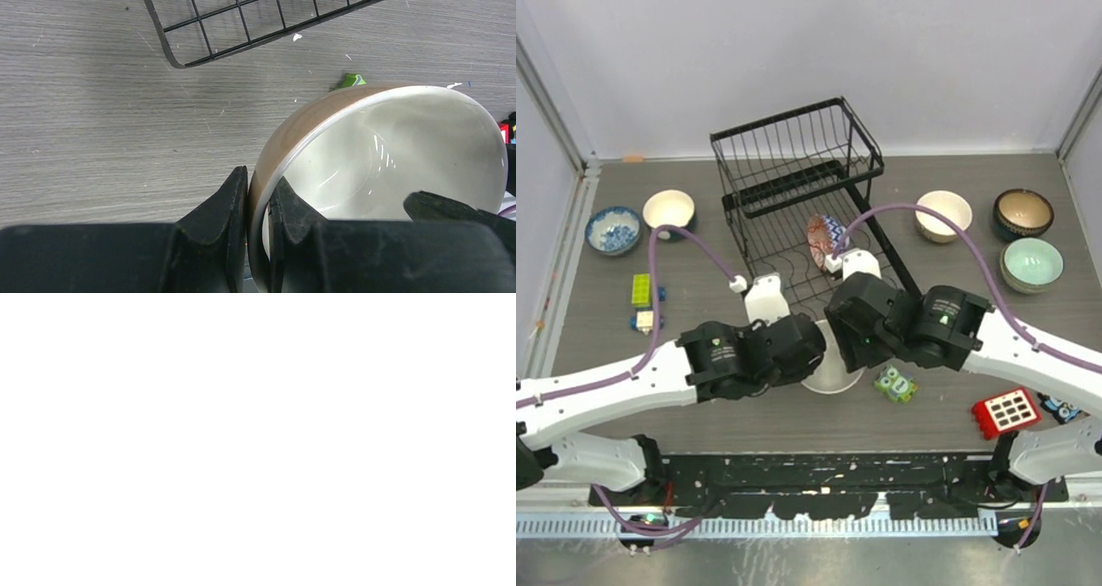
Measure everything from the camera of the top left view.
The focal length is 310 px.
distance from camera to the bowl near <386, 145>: 16 centimetres.
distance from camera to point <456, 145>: 14 centimetres.
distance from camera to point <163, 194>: 30 centimetres.
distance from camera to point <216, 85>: 29 centimetres.
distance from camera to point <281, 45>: 30 centimetres.
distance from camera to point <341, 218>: 18 centimetres.
